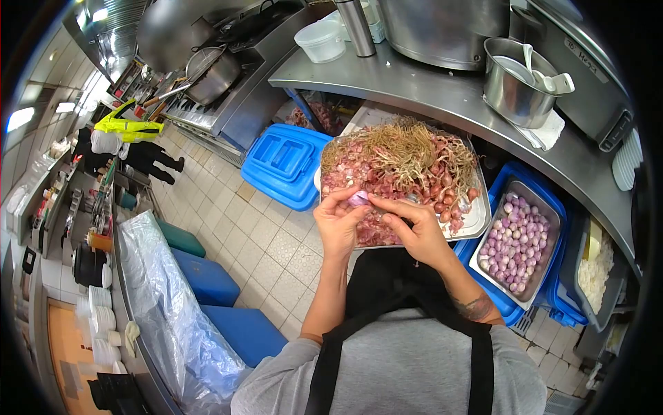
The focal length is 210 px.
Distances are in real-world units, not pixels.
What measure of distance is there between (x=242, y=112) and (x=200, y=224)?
1.419 meters

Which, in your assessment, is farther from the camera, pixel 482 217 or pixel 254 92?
pixel 254 92

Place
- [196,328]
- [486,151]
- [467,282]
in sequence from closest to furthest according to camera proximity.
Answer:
[467,282]
[486,151]
[196,328]

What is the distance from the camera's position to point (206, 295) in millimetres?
1118

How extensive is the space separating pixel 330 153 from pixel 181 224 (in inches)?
86.00

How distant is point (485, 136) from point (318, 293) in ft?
1.692

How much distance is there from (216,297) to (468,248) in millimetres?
1397

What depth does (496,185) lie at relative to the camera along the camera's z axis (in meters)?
0.500

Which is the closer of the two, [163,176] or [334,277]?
[334,277]

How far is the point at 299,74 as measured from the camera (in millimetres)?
572

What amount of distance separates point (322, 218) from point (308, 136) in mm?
597

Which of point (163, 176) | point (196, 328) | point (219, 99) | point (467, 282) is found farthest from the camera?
point (163, 176)

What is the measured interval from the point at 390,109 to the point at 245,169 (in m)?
0.677

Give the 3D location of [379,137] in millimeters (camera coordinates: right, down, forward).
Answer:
(148, -208, 527)

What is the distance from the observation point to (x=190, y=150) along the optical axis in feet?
8.411

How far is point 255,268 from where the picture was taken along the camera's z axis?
142.4cm

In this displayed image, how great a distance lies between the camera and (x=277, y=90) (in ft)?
3.086

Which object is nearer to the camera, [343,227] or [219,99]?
[343,227]

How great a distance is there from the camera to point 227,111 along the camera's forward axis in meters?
0.812

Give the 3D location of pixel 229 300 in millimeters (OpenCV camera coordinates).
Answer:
(-672, 607, 1331)

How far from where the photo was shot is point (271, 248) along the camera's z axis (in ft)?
4.704

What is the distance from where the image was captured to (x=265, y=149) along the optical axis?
0.895m

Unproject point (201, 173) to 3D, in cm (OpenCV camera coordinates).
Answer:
(-144.9, -50.3, 219.4)
